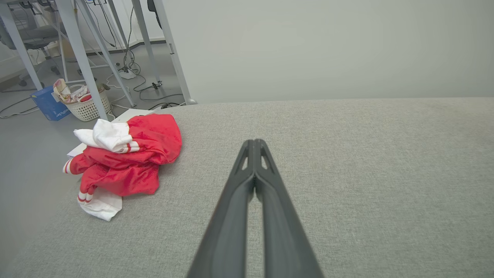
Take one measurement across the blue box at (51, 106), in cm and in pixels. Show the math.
True size: about 20.4 cm
Endpoints: (40, 90), (60, 118)
Size in the image = sqrt((60 - 40)^2 + (118 - 90)^2) = 34 px
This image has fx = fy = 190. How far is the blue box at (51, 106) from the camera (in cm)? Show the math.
Distance = focal length * true size / size in the image = 190 * 20.4 / 34 = 114.0 cm
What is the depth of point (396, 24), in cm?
50.0
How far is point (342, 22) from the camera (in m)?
0.520
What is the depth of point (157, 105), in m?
1.196
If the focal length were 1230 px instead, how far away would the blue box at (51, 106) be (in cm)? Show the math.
Distance = focal length * true size / size in the image = 1230 * 20.4 / 34 = 738.0 cm
